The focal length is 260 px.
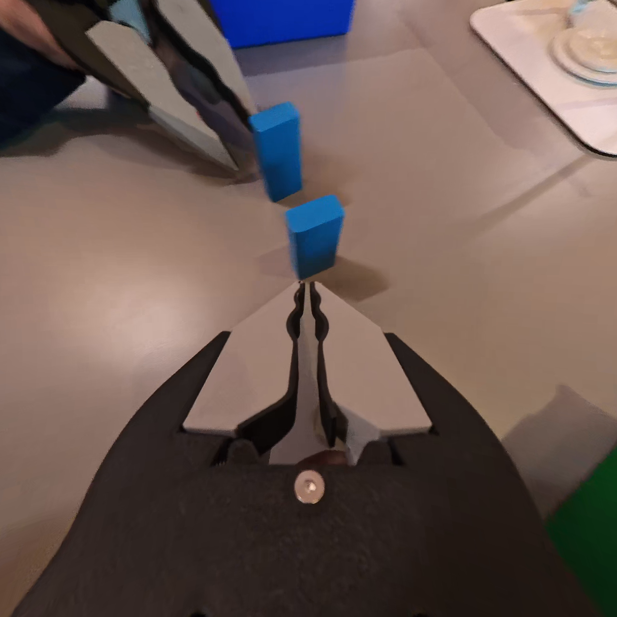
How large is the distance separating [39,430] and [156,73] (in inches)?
9.18

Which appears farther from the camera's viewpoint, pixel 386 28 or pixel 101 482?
pixel 386 28

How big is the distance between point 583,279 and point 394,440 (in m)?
0.229

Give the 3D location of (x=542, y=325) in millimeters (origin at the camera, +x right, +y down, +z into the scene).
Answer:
(162, 11, 180)

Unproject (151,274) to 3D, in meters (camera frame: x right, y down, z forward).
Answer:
(-0.116, -0.025, 0.191)

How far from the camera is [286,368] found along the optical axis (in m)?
0.080

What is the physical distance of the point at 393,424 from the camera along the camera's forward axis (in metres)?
0.065

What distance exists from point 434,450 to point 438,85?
0.336 metres

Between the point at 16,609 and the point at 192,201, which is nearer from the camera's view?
the point at 16,609

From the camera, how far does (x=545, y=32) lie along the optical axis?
0.279 metres

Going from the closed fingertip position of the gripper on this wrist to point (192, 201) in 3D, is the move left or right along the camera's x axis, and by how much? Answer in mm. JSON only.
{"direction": "left", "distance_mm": 94}

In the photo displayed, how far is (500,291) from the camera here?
188 mm

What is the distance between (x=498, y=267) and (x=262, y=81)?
0.914 ft

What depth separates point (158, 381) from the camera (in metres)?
0.166

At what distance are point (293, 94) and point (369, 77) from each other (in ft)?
0.263

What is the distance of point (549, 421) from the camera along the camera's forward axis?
0.525ft

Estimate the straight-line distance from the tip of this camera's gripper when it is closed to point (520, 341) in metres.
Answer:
0.151

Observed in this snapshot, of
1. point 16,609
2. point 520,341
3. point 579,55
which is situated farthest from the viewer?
point 579,55

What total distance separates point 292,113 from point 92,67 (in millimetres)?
118

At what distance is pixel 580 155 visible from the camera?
229 mm

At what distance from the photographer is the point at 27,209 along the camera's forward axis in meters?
0.207

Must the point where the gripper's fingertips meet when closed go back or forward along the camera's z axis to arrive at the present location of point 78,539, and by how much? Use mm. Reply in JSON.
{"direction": "back", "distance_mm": 107}

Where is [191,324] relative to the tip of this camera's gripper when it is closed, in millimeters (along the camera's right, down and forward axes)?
(-81, 25, 26)

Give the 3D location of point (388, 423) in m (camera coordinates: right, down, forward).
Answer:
(0.020, 0.029, 0.065)

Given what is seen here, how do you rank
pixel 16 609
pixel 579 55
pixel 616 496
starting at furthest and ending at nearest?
1. pixel 579 55
2. pixel 616 496
3. pixel 16 609

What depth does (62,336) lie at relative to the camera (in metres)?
0.175

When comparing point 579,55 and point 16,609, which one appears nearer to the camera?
point 16,609
